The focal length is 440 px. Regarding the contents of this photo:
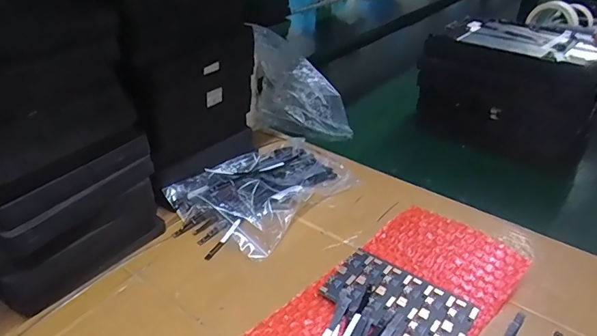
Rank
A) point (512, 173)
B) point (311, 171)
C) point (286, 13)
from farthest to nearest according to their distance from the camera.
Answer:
point (286, 13) → point (512, 173) → point (311, 171)

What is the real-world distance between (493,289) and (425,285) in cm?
6.5

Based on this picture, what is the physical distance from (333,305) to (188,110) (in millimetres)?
273

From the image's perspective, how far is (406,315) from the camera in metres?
0.409

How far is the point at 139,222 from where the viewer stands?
47.3 centimetres

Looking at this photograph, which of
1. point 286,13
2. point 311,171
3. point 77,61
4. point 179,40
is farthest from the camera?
point 286,13

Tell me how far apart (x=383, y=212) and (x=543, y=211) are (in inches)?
15.10

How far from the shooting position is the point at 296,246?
19.69 inches

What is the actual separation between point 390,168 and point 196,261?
553 millimetres

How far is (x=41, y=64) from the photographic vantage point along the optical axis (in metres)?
0.346

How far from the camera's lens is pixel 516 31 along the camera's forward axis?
0.728 metres

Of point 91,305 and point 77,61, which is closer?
point 77,61

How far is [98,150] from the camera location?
39.9 centimetres

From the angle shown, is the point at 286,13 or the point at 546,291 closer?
the point at 546,291

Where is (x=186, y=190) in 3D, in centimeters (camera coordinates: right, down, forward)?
(-13.6, 2.7, 53.8)

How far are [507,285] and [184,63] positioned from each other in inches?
16.00

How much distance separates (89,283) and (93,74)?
0.208m

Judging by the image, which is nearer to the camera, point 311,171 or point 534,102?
point 311,171

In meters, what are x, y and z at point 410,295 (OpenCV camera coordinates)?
(0.109, 0.124, 0.431)

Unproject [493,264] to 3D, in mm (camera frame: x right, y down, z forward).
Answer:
(199, 98, 452)

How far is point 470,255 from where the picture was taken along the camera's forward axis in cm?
46.4

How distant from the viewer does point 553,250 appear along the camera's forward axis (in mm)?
496

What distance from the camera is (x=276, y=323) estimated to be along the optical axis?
1.333 feet
